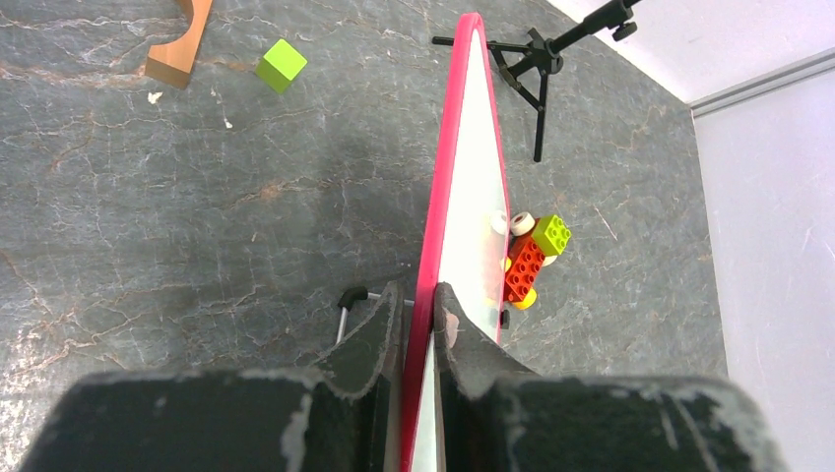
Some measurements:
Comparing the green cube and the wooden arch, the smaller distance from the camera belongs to the wooden arch.
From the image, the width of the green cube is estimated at 3.5 centimetres.
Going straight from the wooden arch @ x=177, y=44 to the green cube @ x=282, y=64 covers 6.9 centimetres.
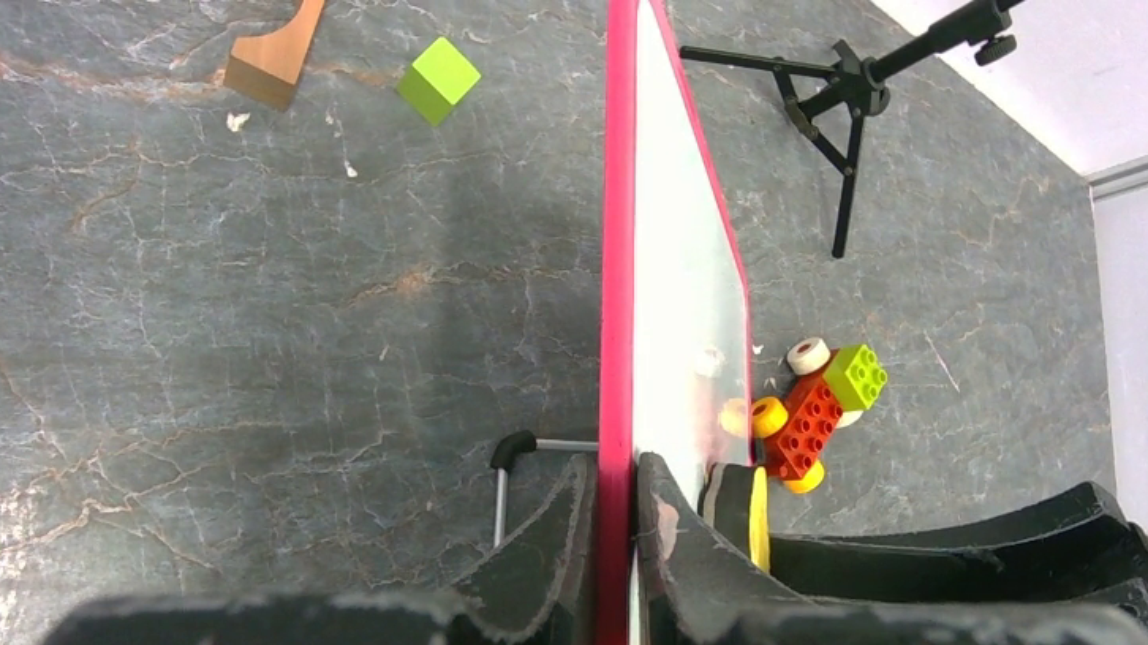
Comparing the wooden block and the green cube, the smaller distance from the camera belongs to the wooden block.
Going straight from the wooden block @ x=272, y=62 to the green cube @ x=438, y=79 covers 7.1 centimetres.
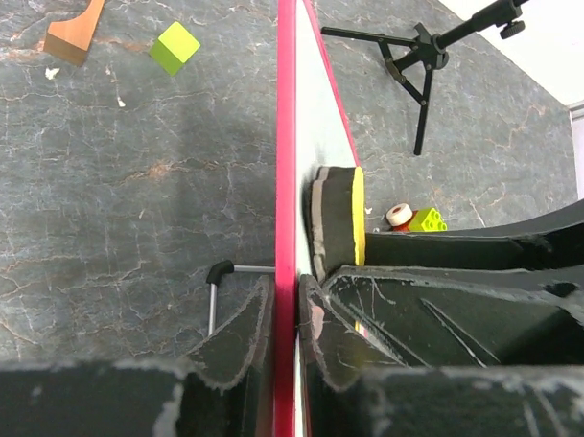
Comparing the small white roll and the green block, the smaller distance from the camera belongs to the green block.
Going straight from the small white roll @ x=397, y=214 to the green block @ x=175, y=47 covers 27.3 centimetres.
